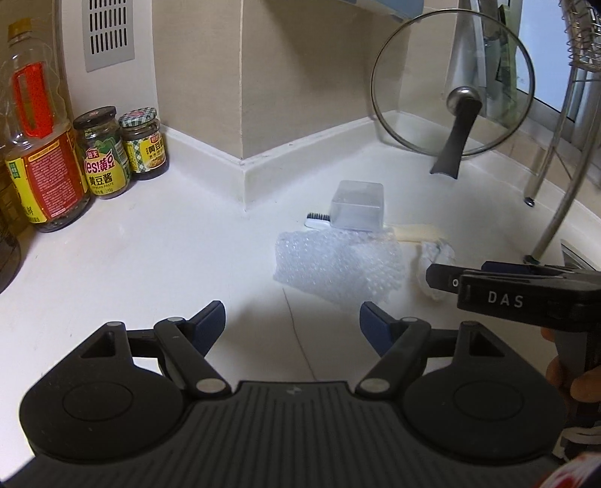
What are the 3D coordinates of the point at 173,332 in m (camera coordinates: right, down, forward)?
(-0.042, 0.033, 0.087)

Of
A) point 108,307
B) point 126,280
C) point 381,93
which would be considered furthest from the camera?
point 381,93

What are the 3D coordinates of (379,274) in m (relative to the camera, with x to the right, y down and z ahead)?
(0.085, 0.036, 0.265)

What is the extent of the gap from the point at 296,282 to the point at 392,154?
36.9 centimetres

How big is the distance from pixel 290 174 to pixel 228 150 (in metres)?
0.090

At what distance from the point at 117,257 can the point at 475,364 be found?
0.315 m

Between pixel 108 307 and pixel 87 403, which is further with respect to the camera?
pixel 108 307

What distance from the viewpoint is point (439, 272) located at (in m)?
0.191

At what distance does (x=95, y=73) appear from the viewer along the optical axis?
27.7cm

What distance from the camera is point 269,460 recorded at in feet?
0.126

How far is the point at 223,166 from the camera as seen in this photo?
0.316 m

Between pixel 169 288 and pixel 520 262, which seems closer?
pixel 169 288

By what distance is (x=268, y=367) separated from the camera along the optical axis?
0.628 ft

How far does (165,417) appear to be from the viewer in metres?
0.046

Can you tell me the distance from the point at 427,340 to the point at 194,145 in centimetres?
35.4

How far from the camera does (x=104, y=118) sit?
27.6cm

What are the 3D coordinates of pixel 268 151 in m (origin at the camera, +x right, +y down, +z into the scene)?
(-0.029, -0.105, 0.329)

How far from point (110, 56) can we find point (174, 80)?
11.9 cm

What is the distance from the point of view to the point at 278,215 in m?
0.328

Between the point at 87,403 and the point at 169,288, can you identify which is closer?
the point at 87,403

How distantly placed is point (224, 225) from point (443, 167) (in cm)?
39.2

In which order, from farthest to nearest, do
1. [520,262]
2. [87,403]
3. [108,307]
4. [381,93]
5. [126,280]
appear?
[381,93] → [520,262] → [126,280] → [108,307] → [87,403]

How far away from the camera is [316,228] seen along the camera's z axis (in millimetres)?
310
